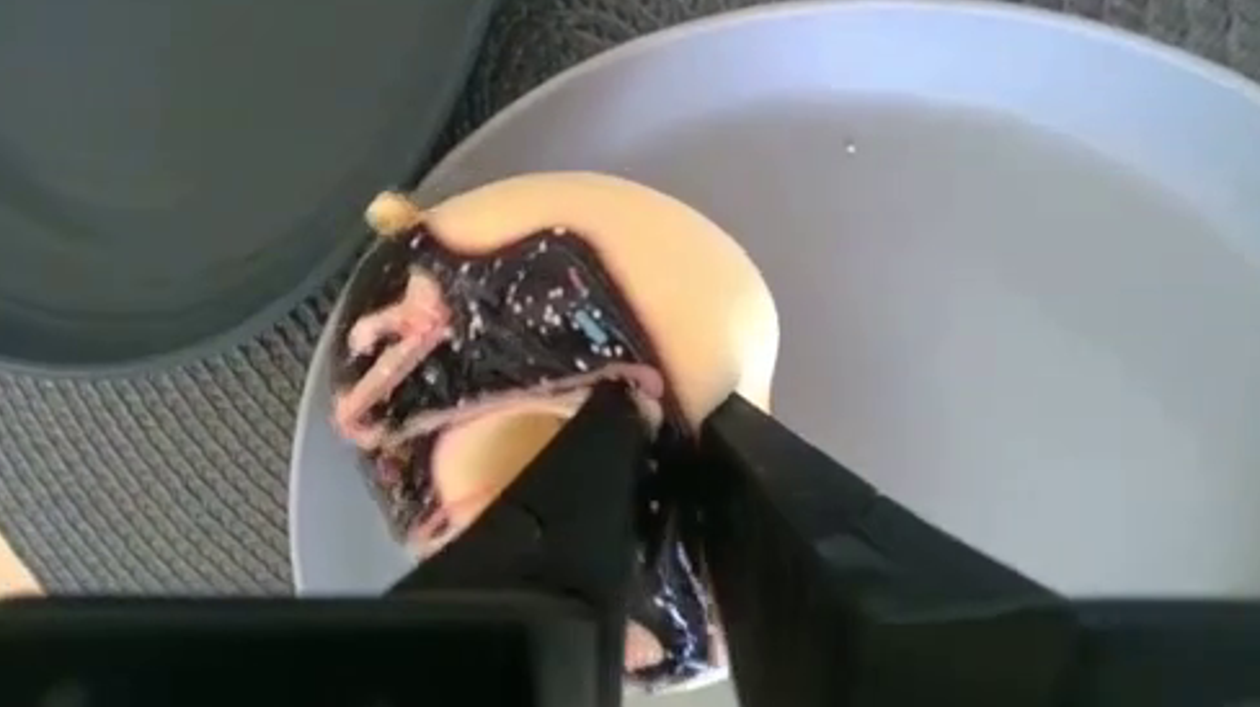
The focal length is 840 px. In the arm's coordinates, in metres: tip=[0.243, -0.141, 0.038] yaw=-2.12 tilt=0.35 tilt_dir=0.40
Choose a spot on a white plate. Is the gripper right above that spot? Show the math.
White plate: at (1075, 241)
Spot straight below the gripper: (660, 448)
Gap right in the image ≈ 0.056 m
Gap up in the image ≈ 0.026 m
Image right, in the arm's axes = (cos(yaw), sin(yaw)) = (cos(-2.12), sin(-2.12)) = (-0.522, -0.853)
Image up, in the arm's axes = (-sin(yaw), cos(yaw)) = (0.853, -0.522)
Move = gap right · image right + gap up · image up = 0.056 · (-0.522, -0.853) + 0.026 · (0.853, -0.522) = (-0.007, -0.061) m
New position = tip + move = (0.243, -0.141) + (-0.007, -0.061) = (0.236, -0.202) m
Length of the move = √((-0.007)² + (-0.061)²) = 0.061 m
Lined up (within 0.02 m)? 0.061 ≥ 0.02, so no
